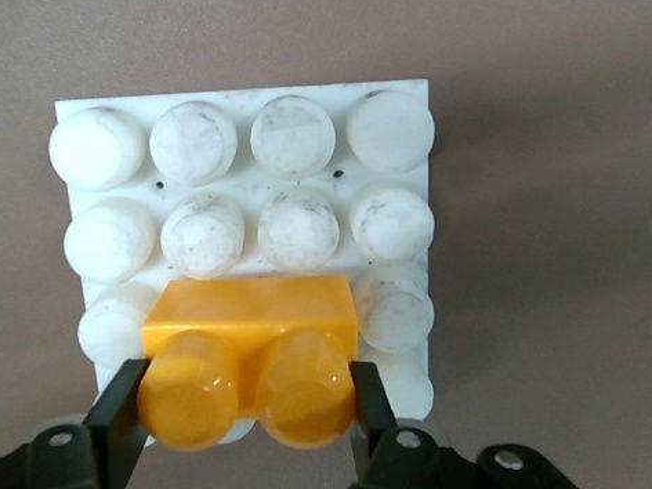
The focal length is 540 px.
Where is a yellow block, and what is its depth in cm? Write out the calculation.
Position in the image: (238, 348)
Opposite edges: (151, 365), (350, 361)
Span in the image = sqrt((350 - 151)**2 + (365 - 361)**2) = 199 px
True span ~ 5.3 cm
Distance = focal length * true span / span in the image = 540 * 5.3 / 199 = 14.4 cm
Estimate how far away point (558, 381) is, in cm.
21.6
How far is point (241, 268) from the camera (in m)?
0.192
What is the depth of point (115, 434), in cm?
12.6
